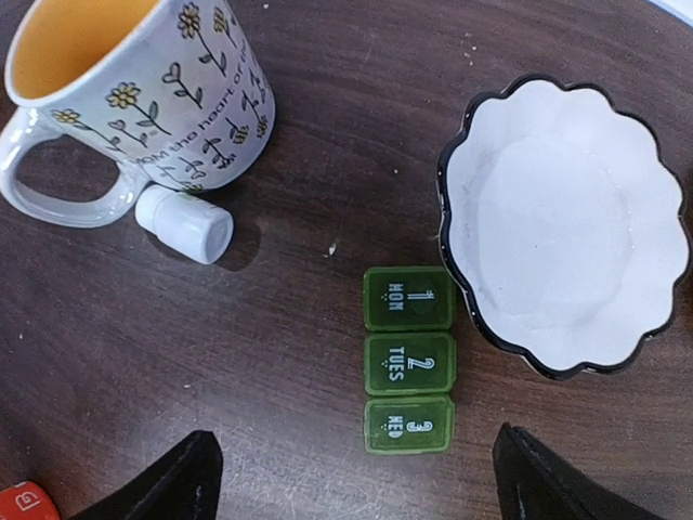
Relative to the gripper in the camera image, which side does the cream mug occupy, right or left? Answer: left
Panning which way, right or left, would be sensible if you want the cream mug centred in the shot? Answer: left
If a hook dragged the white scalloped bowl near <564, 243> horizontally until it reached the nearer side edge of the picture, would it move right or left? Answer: right
